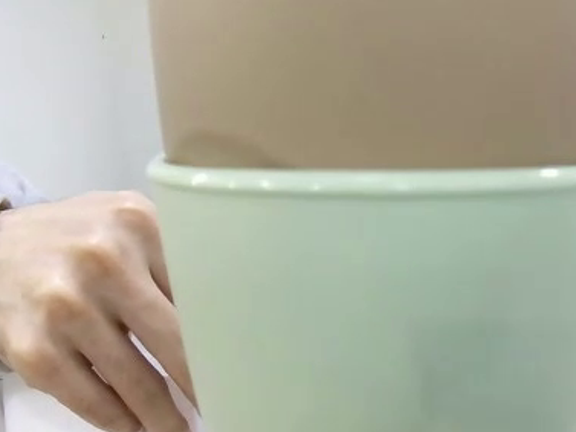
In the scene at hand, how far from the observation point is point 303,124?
0.062m

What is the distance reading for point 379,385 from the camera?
0.065 metres

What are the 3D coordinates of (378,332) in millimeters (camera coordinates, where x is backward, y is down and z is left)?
(-63, 13, -10)

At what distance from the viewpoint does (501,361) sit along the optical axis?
6.3cm

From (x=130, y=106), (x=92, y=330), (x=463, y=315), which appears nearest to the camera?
(x=463, y=315)

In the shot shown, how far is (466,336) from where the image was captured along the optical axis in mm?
62

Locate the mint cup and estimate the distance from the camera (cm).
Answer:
(393, 402), 6.5 cm

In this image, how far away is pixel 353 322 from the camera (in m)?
0.063

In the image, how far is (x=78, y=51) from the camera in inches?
113.69

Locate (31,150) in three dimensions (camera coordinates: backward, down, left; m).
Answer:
(-2.314, -0.315, 1.157)

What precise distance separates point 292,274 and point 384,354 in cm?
1.5

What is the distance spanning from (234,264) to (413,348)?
24 millimetres

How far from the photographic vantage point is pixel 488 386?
6.4 cm

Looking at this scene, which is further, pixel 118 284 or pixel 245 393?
pixel 118 284

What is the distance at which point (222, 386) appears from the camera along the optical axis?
2.98 inches

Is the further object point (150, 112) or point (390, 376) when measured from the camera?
point (150, 112)

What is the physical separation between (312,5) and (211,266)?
1.32 inches

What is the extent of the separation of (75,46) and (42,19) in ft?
1.327
